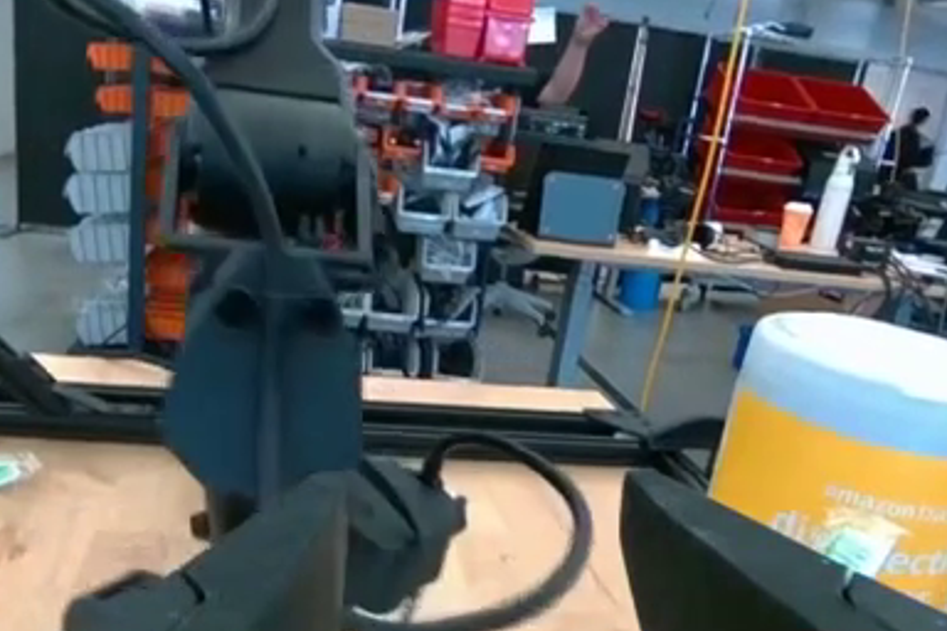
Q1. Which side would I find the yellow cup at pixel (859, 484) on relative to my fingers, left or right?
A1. right

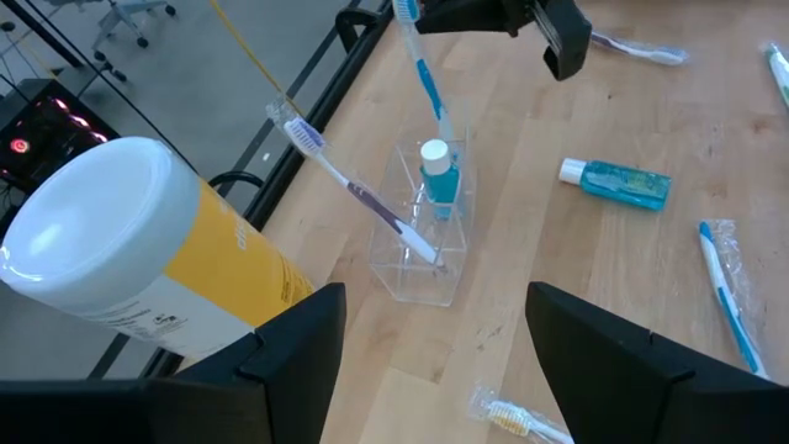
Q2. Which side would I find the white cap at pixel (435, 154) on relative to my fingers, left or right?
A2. right

